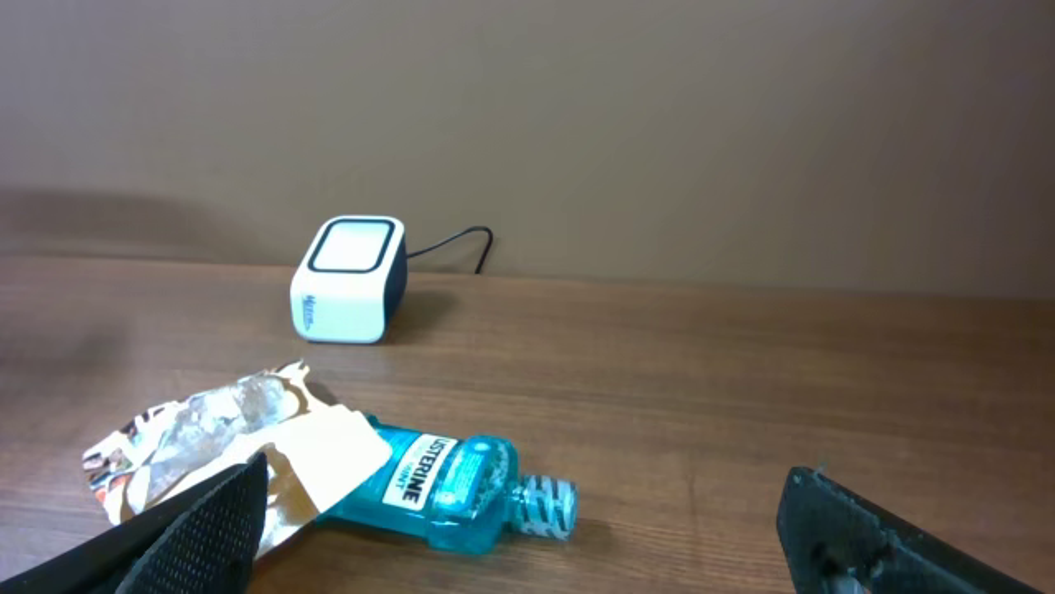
> Quick check: width of the white barcode scanner at pixel (350, 279)?
Options: 10.4 cm | 19.7 cm
10.4 cm
> How far away from the viewer does the blue bottle at pixel (449, 494) sit?
Options: 27.6 cm | 60.5 cm | 12.6 cm
27.6 cm
> what is distance of the white barcode scanner at pixel (350, 279) to the camera
Options: 150.2 cm | 85.3 cm | 48.4 cm | 27.5 cm
48.4 cm
